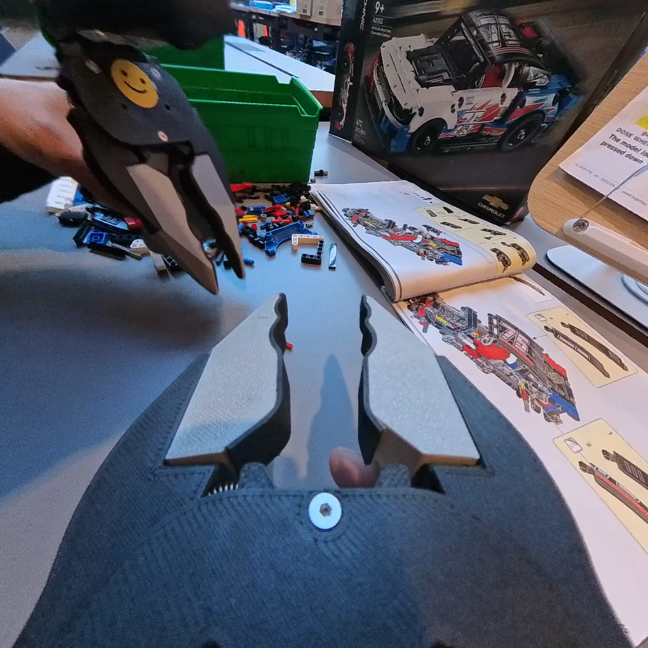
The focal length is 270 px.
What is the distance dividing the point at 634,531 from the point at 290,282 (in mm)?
310

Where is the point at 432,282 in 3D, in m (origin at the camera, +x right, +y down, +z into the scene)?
(0.111, -0.043, 0.277)

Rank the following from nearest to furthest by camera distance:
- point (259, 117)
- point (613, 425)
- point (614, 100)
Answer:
point (613, 425), point (614, 100), point (259, 117)

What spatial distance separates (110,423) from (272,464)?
11.1 centimetres

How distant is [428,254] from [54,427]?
1.149ft

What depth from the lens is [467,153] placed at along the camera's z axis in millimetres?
428

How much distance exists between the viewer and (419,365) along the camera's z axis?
3.52 inches

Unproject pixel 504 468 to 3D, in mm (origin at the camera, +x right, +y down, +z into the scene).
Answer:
(40, 32, 61)

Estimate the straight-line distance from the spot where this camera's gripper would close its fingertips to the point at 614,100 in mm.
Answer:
376

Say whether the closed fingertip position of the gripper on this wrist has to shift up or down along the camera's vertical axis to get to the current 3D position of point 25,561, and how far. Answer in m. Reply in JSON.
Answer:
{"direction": "down", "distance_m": 0.131}

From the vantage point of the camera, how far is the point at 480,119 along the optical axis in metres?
0.398

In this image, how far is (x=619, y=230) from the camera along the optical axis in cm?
26.6

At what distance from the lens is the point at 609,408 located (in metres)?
0.223

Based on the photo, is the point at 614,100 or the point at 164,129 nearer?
the point at 164,129

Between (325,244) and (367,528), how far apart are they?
1.057 feet

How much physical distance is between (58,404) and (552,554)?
259mm

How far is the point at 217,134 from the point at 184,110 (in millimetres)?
190

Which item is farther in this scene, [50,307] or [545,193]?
[545,193]

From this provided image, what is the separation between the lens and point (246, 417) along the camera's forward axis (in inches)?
2.82

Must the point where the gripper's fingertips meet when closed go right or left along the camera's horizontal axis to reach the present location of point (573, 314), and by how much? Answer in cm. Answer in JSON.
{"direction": "right", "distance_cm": 27.0}

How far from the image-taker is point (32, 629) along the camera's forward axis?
0.040m

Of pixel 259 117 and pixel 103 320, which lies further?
pixel 259 117

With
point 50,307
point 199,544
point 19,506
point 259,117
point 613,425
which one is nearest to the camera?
point 199,544

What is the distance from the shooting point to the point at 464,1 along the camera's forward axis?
0.361m

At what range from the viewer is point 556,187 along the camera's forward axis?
0.300 metres

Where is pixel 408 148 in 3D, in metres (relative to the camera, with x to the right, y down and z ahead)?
(0.156, -0.324, 0.502)

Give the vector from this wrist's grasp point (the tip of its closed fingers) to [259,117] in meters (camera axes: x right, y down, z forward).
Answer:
(-0.085, -0.257, 0.204)
